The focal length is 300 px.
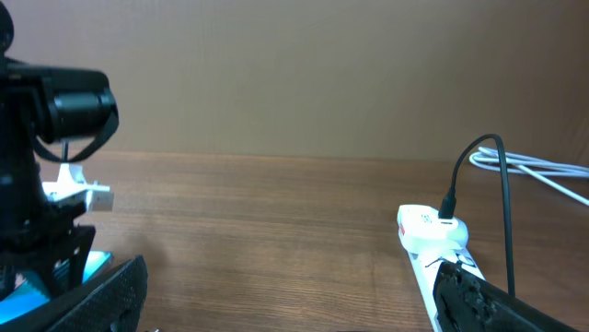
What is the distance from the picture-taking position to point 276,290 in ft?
1.06

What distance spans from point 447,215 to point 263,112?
1.299 ft

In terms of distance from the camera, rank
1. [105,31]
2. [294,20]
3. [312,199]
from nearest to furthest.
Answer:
[312,199] → [294,20] → [105,31]

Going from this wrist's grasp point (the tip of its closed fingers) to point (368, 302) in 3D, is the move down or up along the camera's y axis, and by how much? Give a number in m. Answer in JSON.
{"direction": "down", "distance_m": 0.107}

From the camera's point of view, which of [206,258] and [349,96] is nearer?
[206,258]

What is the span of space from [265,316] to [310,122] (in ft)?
1.32

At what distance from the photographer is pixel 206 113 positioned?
0.62 m

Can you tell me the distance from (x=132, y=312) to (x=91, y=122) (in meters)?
0.26

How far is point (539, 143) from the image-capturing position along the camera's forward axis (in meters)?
0.59

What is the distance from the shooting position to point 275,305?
0.996 ft

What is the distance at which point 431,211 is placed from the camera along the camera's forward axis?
0.36m

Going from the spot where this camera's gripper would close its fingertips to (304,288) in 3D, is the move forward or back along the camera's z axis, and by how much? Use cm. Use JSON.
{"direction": "forward", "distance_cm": 22.9}

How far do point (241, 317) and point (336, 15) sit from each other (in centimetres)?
48.9

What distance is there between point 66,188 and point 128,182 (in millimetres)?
239

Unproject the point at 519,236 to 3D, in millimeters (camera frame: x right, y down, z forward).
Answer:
(311, 97, 403)

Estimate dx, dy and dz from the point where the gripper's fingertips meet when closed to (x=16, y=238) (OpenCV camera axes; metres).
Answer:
(-0.214, 0.022, 0.135)

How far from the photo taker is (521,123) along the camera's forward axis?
0.58m

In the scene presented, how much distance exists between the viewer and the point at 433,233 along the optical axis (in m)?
0.32

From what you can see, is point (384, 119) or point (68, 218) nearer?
point (68, 218)

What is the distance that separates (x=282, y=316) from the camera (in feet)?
0.96

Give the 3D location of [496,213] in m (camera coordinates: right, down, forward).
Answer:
(0.314, 0.074, 0.454)

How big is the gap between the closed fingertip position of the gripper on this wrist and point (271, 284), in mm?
254

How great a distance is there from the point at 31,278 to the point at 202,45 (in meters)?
0.46

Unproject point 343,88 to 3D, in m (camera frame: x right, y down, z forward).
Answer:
(0.101, -0.147, 0.577)

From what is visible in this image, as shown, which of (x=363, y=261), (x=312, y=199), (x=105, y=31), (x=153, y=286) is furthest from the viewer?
(x=105, y=31)

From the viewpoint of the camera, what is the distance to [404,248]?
38.0 cm

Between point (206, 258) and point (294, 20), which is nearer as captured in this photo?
point (206, 258)
